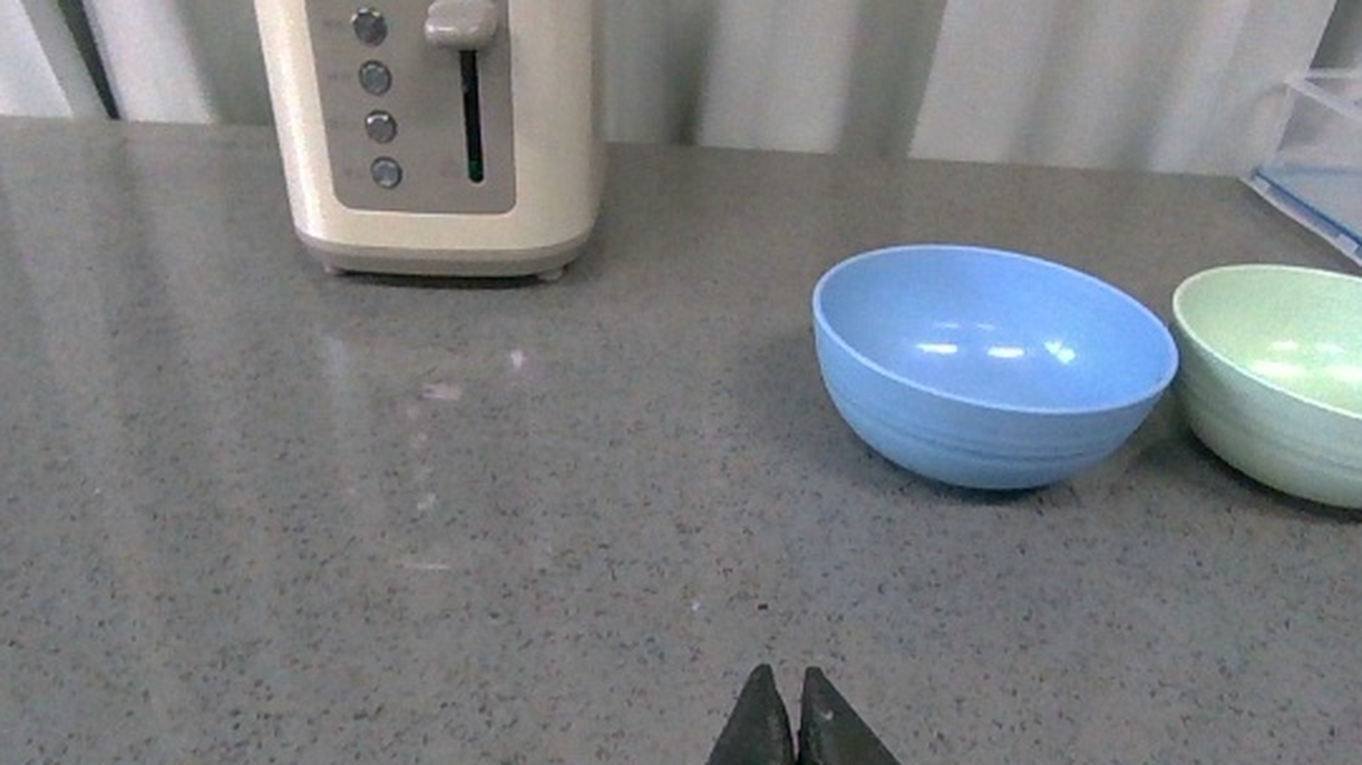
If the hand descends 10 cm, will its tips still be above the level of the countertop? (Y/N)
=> Y.
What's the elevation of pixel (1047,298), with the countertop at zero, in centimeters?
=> ~4.7 cm.
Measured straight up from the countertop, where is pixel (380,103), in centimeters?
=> ~9.4 cm.
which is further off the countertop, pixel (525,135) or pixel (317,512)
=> Pixel (525,135).
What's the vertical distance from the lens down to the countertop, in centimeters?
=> ~21.4 cm.
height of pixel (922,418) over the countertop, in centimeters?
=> ~4.5 cm.
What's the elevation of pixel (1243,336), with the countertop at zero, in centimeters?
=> ~3.4 cm.
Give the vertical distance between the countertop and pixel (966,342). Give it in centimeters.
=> ~2.4 cm.
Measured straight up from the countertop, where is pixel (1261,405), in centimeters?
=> ~4.7 cm.
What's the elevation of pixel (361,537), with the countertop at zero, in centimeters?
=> ~0.0 cm.
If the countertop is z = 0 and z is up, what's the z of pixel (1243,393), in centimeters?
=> ~4.8 cm.
